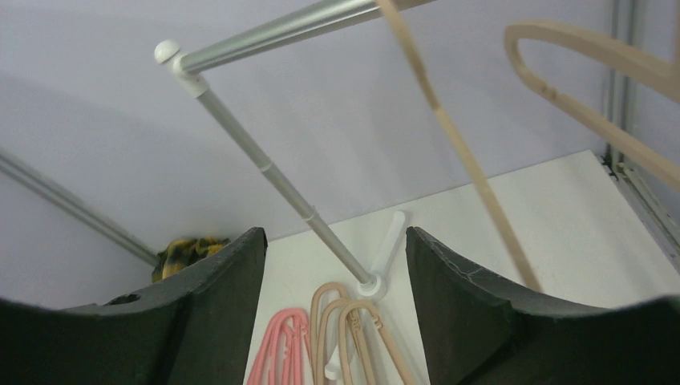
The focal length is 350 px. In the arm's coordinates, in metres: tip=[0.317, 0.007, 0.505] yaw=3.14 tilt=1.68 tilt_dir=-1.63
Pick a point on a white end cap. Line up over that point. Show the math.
White end cap: pixel (166, 52)
Spot straight below the gripper: below the picture
Offset right in the picture: about -0.168 m
Offset up in the picture: about 0.264 m
Picture right, in the arm's axes = (cos(yaw), sin(yaw)) = (cos(3.14), sin(3.14)) = (-1.000, 0.002)
Picture up, in the arm's axes = (-sin(yaw), cos(yaw)) = (-0.002, -1.000)
Move = offset right * picture right + offset up * picture up = -0.168 * (-1.000, 0.002) + 0.264 * (-0.002, -1.000) = (0.167, -0.264) m
New position = tip + move = (0.317, 0.007) + (0.167, -0.264) = (0.484, -0.257) m
Length of the move = sqrt(0.167^2 + (-0.264)^2) = 0.312 m
Lined up before the move (within 0.02 m)? 0.312 >= 0.02, so no
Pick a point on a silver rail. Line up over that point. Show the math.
Silver rail: pixel (272, 35)
Spot straight below the gripper: below the picture
Offset right in the picture: about -0.031 m
Offset up in the picture: about 0.171 m
Picture right, in the arm's axes = (cos(yaw), sin(yaw)) = (cos(3.14), sin(3.14)) = (-1.000, 0.002)
Picture up, in the arm's axes = (-sin(yaw), cos(yaw)) = (-0.002, -1.000)
Move = offset right * picture right + offset up * picture up = -0.031 * (-1.000, 0.002) + 0.171 * (-0.002, -1.000) = (0.031, -0.171) m
New position = tip + move = (0.317, 0.007) + (0.031, -0.171) = (0.348, -0.164) m
Length of the move = sqrt(0.031^2 + (-0.171)^2) = 0.174 m
Lined up before the move (within 0.02 m)? 0.174 >= 0.02, so no
